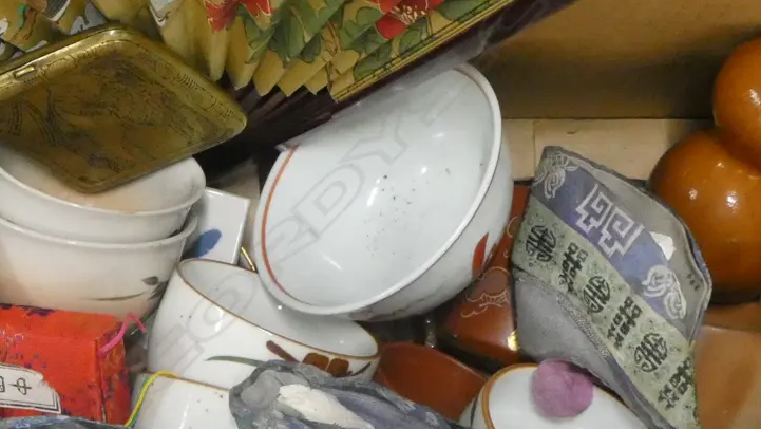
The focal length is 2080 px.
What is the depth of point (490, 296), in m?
0.818
